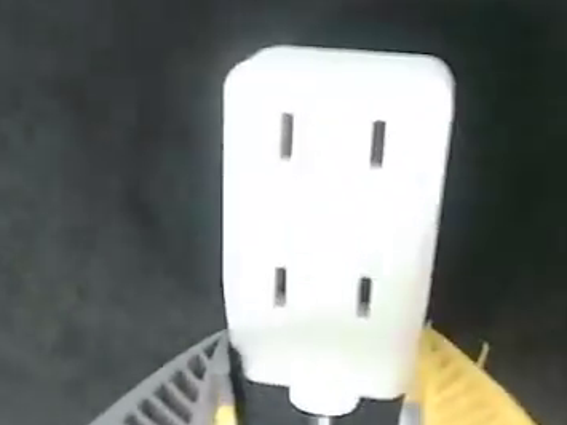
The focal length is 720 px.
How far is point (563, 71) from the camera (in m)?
0.12
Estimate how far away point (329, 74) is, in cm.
9.7
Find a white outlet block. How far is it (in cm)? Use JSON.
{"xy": [336, 133], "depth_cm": 9.9}
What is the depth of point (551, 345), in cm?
13.1
